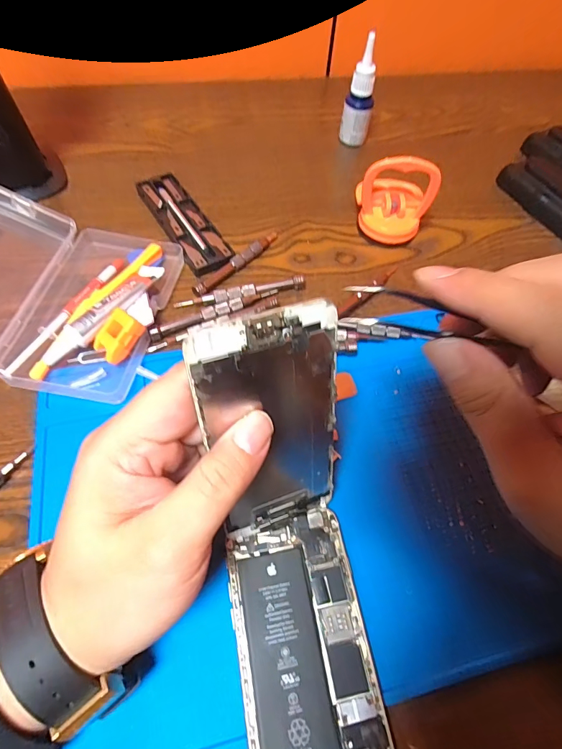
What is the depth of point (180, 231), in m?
0.358
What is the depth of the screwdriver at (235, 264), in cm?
34.0
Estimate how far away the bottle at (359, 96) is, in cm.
41.0
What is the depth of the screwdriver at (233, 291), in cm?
32.3
